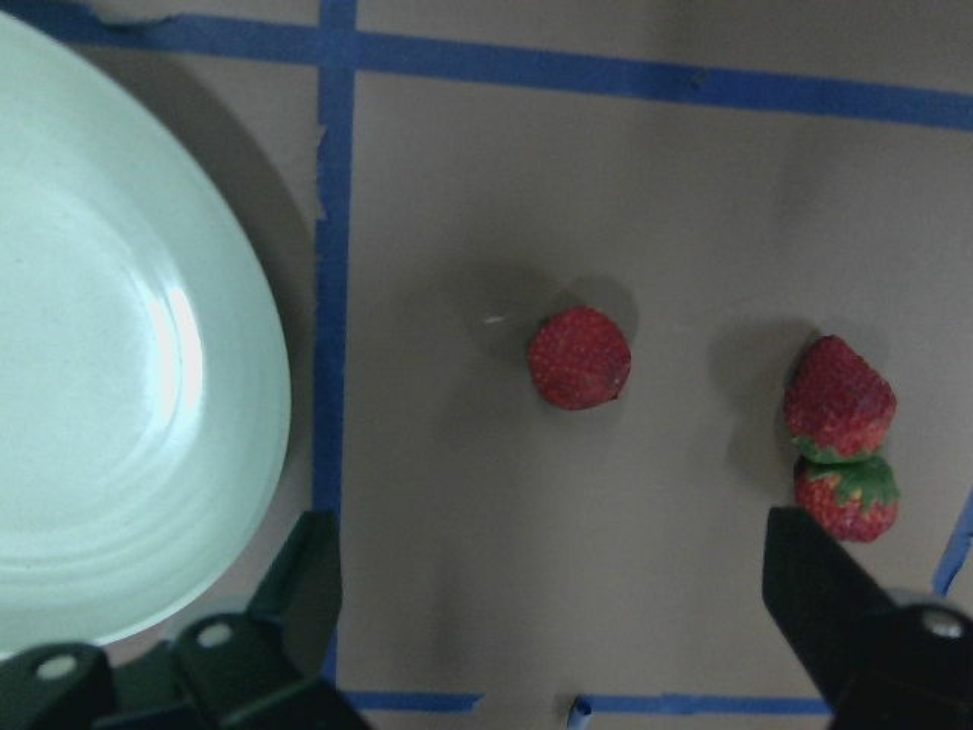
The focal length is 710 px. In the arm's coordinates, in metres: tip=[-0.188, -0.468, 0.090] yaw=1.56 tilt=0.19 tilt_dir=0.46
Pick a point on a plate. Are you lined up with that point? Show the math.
Plate: pixel (146, 379)
Where the gripper would land: (518, 393)
Error right in the image ≈ -0.112 m
Error up in the image ≈ 0.014 m
Image right, in the arm's axes = (cos(yaw), sin(yaw)) = (cos(1.56), sin(1.56)) = (0.011, 1.000)
Image up, in the arm's axes = (-sin(yaw), cos(yaw)) = (-1.000, 0.011)
Move = error right * image right + error up * image up = -0.112 * (0.011, 1.000) + 0.014 * (-1.000, 0.011) = (-0.015, -0.112) m
New position = tip + move = (-0.188, -0.468) + (-0.015, -0.112) = (-0.203, -0.580) m
Length of the move = sqrt((-0.015)^2 + (-0.112)^2) = 0.113 m
Lined up (within 0.02 m)? 0.113 >= 0.02, so no
